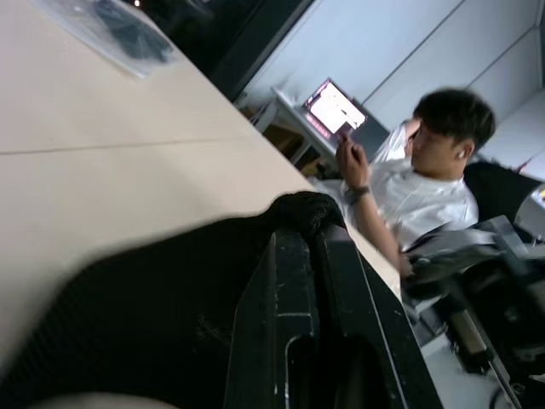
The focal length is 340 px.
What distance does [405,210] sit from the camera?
3.061 ft

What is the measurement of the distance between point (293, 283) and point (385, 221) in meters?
0.925

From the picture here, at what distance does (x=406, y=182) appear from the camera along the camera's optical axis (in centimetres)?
96.0

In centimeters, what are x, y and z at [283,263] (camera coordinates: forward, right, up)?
(6.9, 0.2, -1.2)

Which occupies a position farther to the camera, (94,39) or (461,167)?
(461,167)

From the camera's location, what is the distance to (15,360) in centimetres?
14.5

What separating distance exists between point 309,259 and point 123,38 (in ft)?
1.853

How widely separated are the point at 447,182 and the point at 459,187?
0.109 feet

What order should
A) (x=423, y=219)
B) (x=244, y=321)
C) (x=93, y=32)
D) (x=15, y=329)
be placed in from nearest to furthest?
(x=244, y=321) → (x=15, y=329) → (x=93, y=32) → (x=423, y=219)

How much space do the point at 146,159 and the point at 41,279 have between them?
189 mm

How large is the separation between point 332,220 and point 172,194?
267 millimetres

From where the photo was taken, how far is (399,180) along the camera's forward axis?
0.970m

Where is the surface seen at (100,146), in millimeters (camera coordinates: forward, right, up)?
(302, -156, 55)

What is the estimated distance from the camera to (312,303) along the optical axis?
61 millimetres

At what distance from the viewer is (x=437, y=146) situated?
0.938 meters

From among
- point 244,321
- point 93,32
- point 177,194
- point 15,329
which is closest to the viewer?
point 244,321

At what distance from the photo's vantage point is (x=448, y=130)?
0.917 m

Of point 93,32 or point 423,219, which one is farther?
point 423,219

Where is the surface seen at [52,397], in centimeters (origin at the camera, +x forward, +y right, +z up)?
(14.1, -9.3, -8.0)

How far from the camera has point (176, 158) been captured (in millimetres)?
389

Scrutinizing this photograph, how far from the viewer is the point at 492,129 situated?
91.4 centimetres

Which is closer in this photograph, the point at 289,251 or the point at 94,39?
the point at 289,251

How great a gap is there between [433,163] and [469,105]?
17.6 cm
